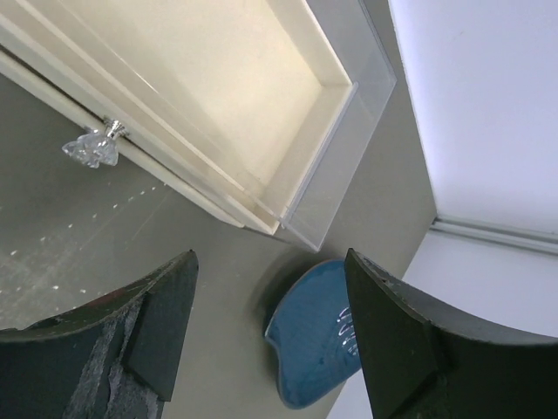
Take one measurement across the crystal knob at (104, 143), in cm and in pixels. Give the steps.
Physical size ≈ 2.6 cm
Edge pixels: (80, 162), (125, 128)
Size in pixels = √((125 - 80)² + (162 - 128)²) = 56 px
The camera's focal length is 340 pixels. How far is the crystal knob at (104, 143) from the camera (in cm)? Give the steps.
Distance = focal length × physical size / size in pixels = 340 × 2.6 / 56 = 15.8 cm
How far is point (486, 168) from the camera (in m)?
0.51
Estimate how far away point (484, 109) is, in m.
0.45
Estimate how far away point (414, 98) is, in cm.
47.9
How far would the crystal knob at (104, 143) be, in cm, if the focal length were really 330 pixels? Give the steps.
Distance = focal length × physical size / size in pixels = 330 × 2.6 / 56 = 15.3 cm
